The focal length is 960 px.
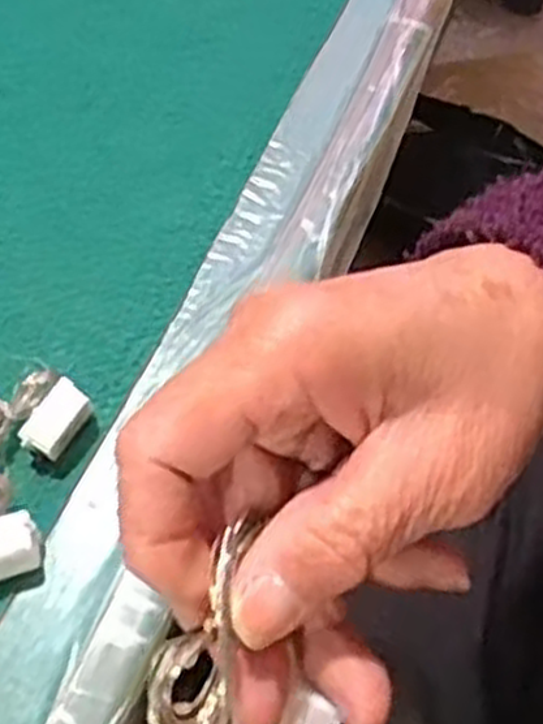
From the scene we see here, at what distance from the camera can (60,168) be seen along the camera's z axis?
0.446 m

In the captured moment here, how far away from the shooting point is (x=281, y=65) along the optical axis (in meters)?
0.476

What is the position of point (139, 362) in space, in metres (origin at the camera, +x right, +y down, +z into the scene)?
(-0.054, -0.001, 0.393)

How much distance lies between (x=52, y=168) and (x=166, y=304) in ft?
0.323

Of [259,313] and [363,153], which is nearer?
[259,313]

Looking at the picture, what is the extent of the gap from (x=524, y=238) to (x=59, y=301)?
0.228 metres

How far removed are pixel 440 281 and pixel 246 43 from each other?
29.6cm

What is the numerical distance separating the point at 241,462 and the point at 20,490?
6.35 inches

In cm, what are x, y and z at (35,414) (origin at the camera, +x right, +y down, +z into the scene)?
(-8.8, 1.8, 36.3)

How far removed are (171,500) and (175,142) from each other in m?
0.269

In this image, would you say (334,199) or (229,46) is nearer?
(334,199)

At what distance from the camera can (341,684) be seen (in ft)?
0.773

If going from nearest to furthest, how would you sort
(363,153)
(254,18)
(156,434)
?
(156,434) < (363,153) < (254,18)

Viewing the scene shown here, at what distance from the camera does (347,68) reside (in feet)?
1.532

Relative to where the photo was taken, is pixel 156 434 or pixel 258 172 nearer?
pixel 156 434

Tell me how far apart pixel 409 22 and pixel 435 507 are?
33.9 cm

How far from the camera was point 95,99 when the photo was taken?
465 millimetres

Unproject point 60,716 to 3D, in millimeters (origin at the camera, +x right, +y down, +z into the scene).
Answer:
(-68, 112, 330)

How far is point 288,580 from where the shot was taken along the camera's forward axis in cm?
22.2

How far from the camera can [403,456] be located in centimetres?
22.1

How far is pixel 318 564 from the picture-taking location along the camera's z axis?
0.219 metres

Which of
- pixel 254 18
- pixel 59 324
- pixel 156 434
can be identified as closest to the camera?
pixel 156 434

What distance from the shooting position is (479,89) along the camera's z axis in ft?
3.256
